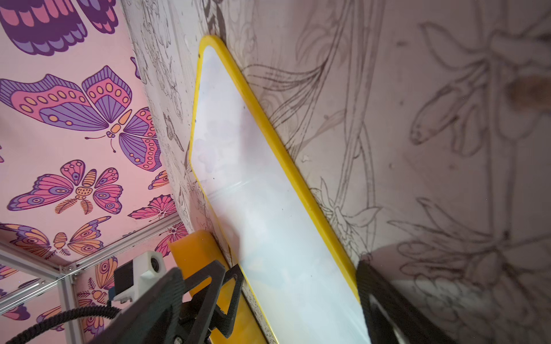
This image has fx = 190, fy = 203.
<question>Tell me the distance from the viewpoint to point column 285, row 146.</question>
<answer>That's 11.1 cm.</answer>
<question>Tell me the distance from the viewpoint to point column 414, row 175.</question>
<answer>That's 6.4 cm.</answer>
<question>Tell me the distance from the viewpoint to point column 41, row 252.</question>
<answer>That's 55.8 cm.</answer>
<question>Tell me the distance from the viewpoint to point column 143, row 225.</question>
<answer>That's 76.1 cm.</answer>
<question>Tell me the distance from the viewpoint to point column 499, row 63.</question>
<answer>That's 4.3 cm.</answer>
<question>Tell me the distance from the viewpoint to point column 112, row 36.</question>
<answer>That's 34.2 cm.</answer>
